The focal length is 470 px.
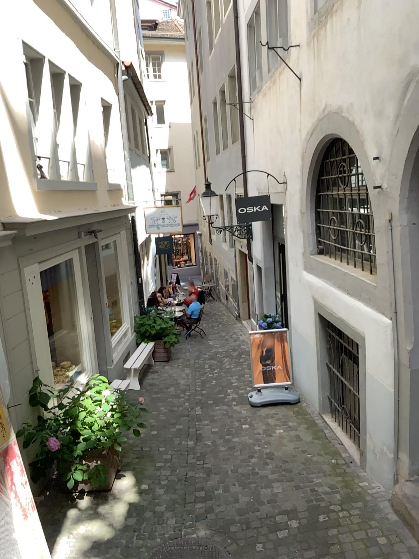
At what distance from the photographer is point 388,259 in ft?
13.4

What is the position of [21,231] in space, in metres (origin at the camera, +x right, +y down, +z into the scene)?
(-1.94, -0.48, 4.81)

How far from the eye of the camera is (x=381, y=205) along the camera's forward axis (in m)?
3.98

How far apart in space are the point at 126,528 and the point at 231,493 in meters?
1.08

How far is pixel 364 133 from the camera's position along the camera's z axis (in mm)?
4082

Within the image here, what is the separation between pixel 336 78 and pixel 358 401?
3.28 metres

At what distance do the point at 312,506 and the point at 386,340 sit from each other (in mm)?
1701

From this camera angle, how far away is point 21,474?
8.85 feet

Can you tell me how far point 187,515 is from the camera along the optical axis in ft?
14.8

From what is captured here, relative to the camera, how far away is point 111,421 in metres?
4.92

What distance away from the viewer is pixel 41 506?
15.2 feet

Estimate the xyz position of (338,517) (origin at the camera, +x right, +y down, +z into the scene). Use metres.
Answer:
(1.14, 2.13, 4.16)

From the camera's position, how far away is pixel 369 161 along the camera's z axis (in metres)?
4.03

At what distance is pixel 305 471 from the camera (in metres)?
4.98

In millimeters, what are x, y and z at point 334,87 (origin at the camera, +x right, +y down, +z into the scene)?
(1235, -1904, 4676)

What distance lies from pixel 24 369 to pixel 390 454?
371 centimetres
